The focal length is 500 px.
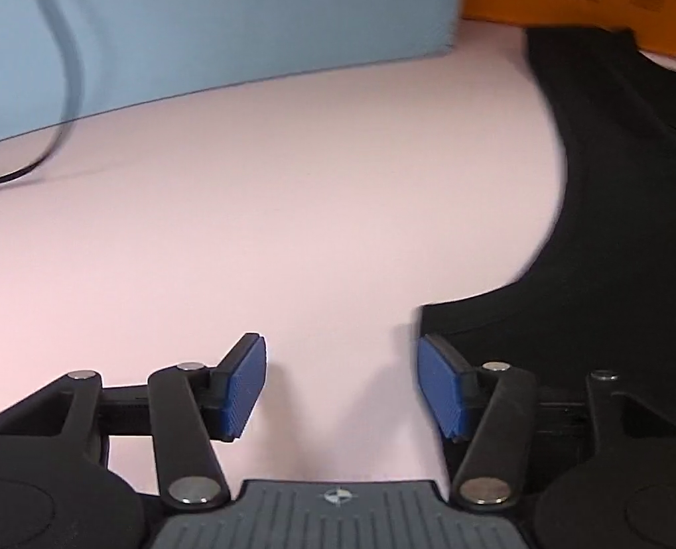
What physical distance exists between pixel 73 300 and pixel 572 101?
0.266m

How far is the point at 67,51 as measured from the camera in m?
0.222

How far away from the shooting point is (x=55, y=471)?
6.2cm

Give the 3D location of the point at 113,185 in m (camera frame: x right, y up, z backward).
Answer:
(-0.107, 0.040, -0.218)

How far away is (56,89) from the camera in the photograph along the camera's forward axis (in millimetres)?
239

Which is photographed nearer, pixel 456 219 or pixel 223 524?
pixel 223 524

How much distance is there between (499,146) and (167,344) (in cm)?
17.5

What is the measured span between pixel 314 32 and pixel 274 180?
0.100 m

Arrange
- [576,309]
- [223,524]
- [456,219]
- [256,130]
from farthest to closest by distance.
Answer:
[256,130] > [456,219] > [576,309] > [223,524]

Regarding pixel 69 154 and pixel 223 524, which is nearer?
pixel 223 524

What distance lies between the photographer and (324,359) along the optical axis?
171 millimetres

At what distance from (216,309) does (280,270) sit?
0.095 ft

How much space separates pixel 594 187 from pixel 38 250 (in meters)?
0.257

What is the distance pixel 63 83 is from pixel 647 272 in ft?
1.021

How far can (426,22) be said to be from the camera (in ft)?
0.864

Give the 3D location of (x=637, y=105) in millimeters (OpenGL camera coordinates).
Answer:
(173, 94, -237)

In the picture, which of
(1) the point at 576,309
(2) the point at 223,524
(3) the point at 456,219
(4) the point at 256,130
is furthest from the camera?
(4) the point at 256,130

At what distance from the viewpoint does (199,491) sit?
0.210 ft

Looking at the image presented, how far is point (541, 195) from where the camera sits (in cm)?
21.1

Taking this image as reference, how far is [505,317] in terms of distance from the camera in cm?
17.3

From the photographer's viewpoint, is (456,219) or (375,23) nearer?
(456,219)

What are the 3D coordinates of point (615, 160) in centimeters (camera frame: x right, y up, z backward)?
(13.9, 5.4, -21.7)

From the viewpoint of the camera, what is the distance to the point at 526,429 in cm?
7.7
